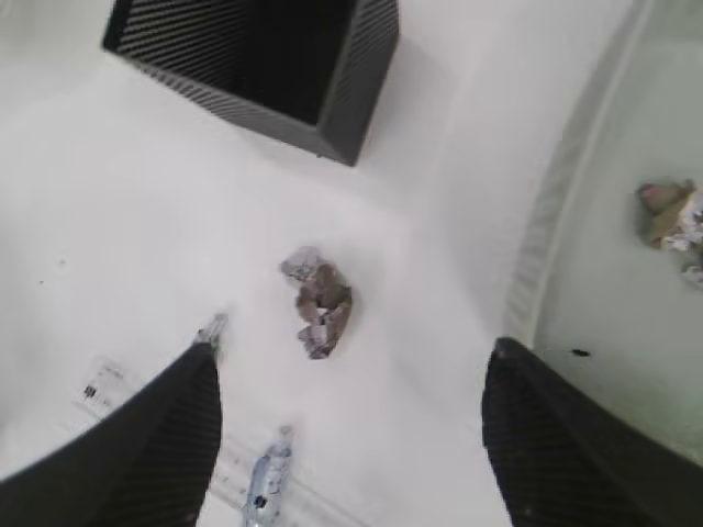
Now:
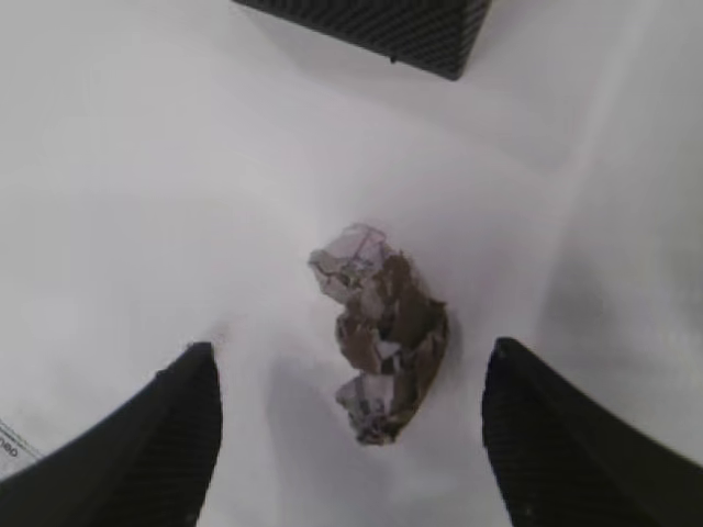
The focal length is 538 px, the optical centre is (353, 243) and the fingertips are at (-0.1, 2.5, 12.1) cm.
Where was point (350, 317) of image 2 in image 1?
[301, 297]
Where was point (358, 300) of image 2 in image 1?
[305, 287]
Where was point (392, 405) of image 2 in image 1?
[326, 339]
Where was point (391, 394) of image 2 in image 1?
[325, 334]
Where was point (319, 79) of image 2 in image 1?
[279, 166]
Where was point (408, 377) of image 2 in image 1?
[332, 324]
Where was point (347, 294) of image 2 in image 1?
[300, 285]
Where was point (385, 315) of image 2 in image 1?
[318, 294]
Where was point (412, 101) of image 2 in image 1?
[330, 179]
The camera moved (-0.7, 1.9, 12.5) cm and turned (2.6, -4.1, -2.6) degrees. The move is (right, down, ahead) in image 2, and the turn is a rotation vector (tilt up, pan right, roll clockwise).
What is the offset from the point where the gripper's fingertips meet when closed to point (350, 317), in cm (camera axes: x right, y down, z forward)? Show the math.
Match in image 1: (301, 297)
Lens distortion: small, but the shift is too small to rely on once the turn is undone
Depth ≈ 12.4 cm
Right of the camera = (x - centre x) · depth / focal length = (350 - 353) · 12.4 / 538 = -0.1 cm
Down from the camera = (y - centre y) · depth / focal length = (317 - 243) · 12.4 / 538 = 1.7 cm
From the fingertips = (right, down, depth) - fingertips = (-0.1, 1.7, 12.4) - (-0.1, 2.5, 12.1) = (0.0, -0.8, 0.3) cm
Would closing now pinch that exact spot? maybe
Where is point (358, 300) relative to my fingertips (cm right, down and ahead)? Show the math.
Match in image 1: (305, 287)
Lens distortion: small
Corrected for the turn = (305, 287) rotated by (-2.6, 4.1, 2.6) degrees = (341, 310)
Parallax in x = 341 - 358 = -17 px
Pixels from centre = 341 - 353 = -12 px
Depth = (focal length · move right - pixels from centre · move ahead) / parallax = (538 · (-0.7) - (-12) · 12.5) / (-17) = (-376.6 - (-150)) / (-17) = -226.6 / (-17) = 13.3 cm
Right of the camera = (x - centre x) · depth / focal length = (358 - 353) · 13.3 / 538 = 0.1 cm
Down from the camera = (y - centre y) · depth / focal length = (300 - 243) · 13.3 / 538 = 1.4 cm
From the fingertips = (right, down, depth) - fingertips = (0.1, 1.4, 13.3) - (-0.1, 2.5, 12.1) = (0.2, -1.1, 1.2) cm
Would closing now pinch that exact spot? no
